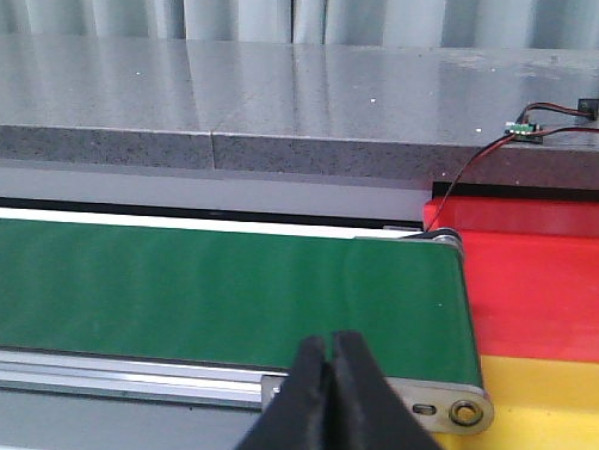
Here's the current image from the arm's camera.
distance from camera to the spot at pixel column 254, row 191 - 618mm
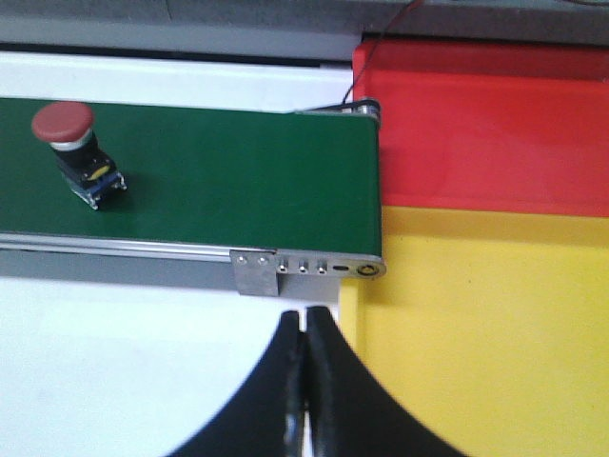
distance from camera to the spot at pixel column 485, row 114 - 521mm
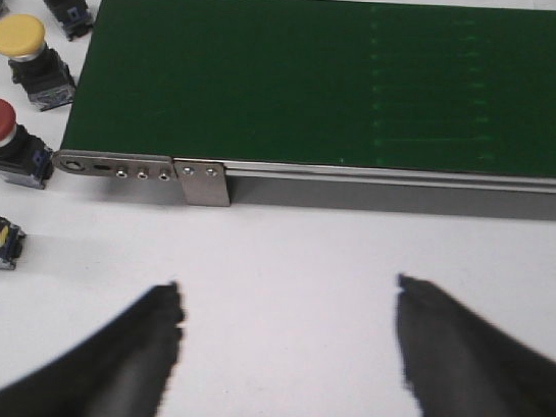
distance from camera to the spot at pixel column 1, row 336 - 358mm
